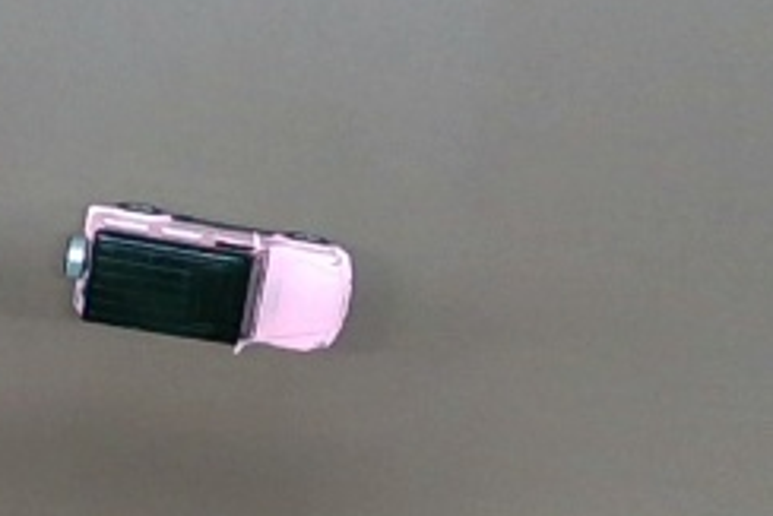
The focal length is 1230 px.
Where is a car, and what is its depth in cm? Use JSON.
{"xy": [153, 270], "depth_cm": 53.7}
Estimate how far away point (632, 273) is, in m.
0.597
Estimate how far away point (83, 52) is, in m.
0.573
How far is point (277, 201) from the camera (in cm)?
58.7
